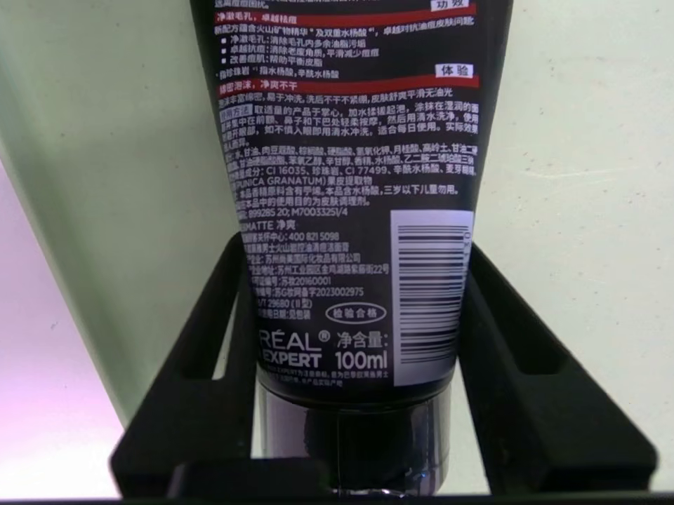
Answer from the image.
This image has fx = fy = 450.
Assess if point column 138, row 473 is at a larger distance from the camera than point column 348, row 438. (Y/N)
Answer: N
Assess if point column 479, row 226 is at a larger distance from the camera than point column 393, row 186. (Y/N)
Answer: Y
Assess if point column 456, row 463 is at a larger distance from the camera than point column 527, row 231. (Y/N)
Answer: Y
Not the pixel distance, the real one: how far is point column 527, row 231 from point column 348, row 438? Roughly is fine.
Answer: approximately 3 inches
